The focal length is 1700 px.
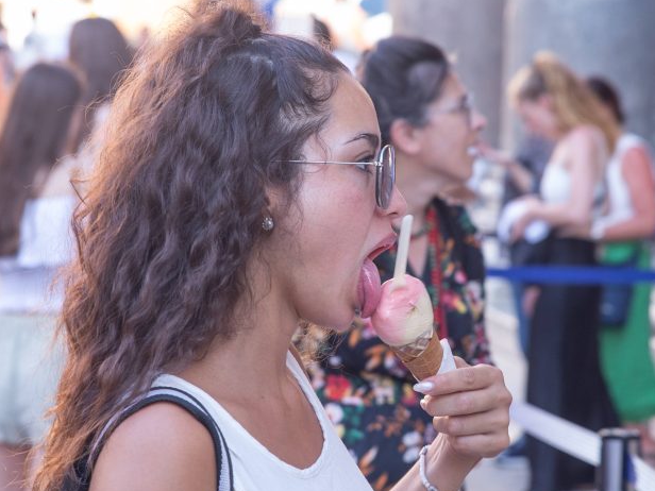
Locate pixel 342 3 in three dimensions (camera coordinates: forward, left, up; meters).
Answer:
(24.34, -0.22, 3.44)

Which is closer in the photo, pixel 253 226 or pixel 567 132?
pixel 253 226

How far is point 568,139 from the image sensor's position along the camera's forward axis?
7593mm

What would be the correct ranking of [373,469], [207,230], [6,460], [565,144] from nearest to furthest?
[207,230] → [373,469] → [6,460] → [565,144]

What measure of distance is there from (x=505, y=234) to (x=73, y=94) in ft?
10.1

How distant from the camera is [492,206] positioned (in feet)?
46.3

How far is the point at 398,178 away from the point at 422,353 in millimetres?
1514

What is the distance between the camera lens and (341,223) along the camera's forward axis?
1940mm

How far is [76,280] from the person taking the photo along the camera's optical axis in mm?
2045

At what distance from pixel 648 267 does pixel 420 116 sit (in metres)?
4.67

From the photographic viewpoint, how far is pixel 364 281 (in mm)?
2031

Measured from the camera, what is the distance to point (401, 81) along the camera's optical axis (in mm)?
3840

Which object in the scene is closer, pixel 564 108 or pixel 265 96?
pixel 265 96

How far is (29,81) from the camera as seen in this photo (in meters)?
5.31

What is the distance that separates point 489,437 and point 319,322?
0.30m

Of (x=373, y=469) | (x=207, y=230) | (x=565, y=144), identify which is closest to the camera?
(x=207, y=230)

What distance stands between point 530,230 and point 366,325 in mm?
4508

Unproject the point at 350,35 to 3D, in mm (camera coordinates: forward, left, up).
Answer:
(19933, -268, 2449)

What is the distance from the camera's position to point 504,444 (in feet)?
7.13

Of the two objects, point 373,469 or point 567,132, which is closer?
point 373,469

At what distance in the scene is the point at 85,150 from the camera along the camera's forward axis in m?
4.11

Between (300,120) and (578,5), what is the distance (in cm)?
888

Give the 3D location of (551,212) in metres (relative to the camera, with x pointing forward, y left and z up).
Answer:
(7.55, -1.00, 0.15)
